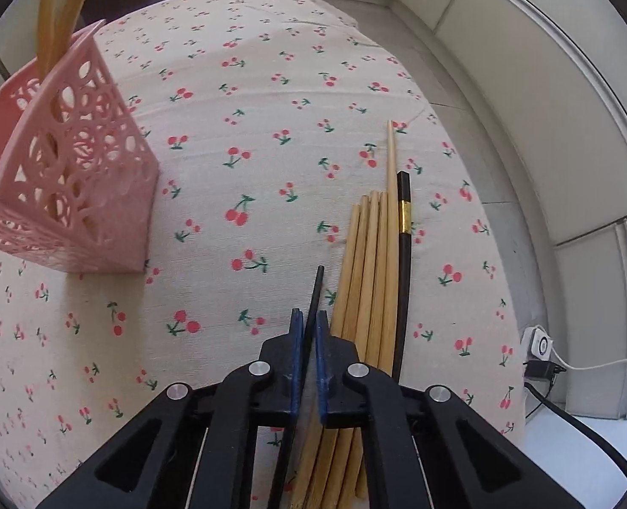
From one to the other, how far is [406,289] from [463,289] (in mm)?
45

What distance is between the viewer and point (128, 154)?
0.314ft

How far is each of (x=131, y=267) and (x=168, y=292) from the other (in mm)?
24

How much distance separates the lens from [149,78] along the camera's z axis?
0.144 metres

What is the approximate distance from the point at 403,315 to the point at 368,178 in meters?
0.082

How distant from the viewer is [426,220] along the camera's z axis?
0.151m

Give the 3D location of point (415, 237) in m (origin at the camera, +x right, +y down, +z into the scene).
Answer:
(0.061, -0.010, 0.147)

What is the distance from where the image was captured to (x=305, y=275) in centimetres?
13.2

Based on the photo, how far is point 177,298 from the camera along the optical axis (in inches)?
4.69

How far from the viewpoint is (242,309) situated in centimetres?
12.3

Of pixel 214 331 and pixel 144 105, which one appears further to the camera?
pixel 144 105

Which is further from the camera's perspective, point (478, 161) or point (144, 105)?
point (478, 161)

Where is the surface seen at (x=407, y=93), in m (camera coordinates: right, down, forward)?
(0.080, -0.138, 0.183)

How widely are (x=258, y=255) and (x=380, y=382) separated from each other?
0.280ft

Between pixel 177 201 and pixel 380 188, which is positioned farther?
pixel 380 188

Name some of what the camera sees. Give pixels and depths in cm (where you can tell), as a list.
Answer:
- black chopstick (316, 288): 13.1 cm
- pink perforated holder (69, 199)
- gold band (404, 228)
- cherry-print tablecloth (269, 156): 14.6 cm

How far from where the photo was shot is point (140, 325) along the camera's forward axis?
0.112 m

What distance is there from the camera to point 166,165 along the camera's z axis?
135 mm
